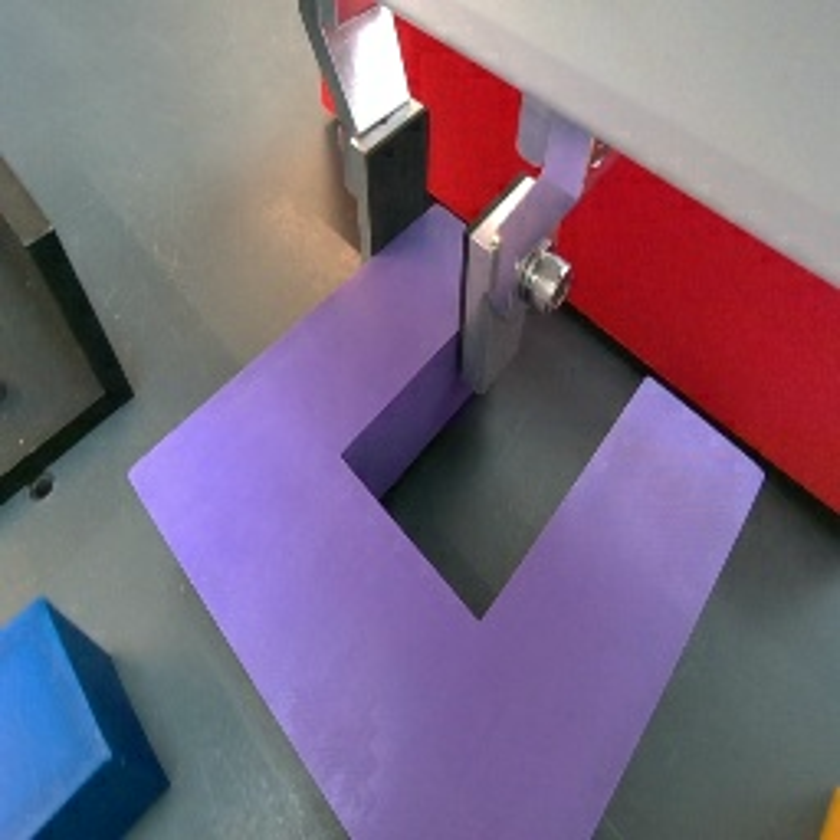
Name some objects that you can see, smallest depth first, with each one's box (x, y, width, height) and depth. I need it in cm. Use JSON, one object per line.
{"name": "blue block", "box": [0, 600, 167, 240], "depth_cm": 8.7}
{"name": "black square frame", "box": [0, 158, 135, 347], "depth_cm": 12.0}
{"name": "red block", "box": [400, 23, 440, 489], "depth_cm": 14.0}

